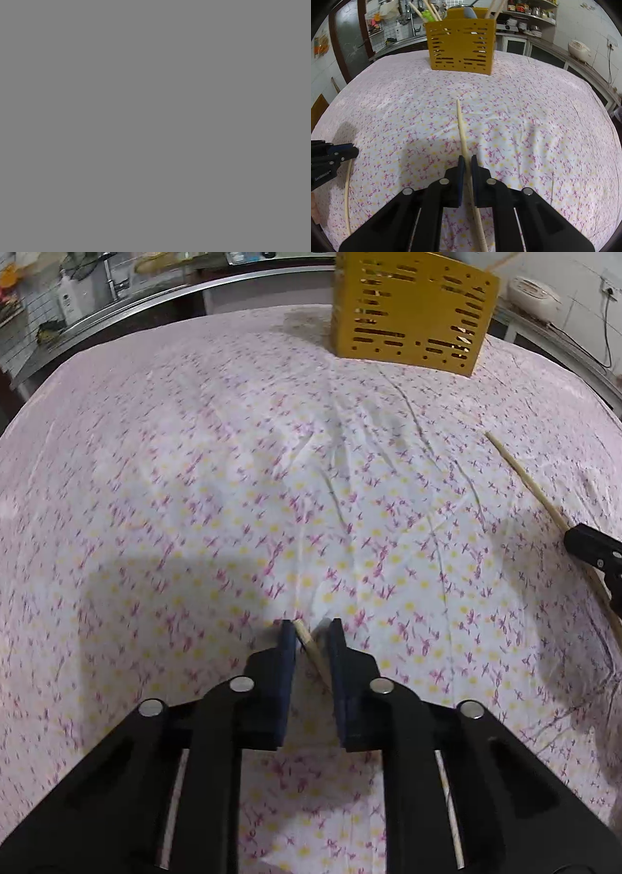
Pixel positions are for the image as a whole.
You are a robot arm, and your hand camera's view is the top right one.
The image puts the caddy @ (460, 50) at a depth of 21.9 centimetres.
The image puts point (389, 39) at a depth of 84.2 centimetres.
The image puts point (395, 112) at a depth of 18.0 centimetres.
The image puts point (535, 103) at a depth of 18.6 centimetres.
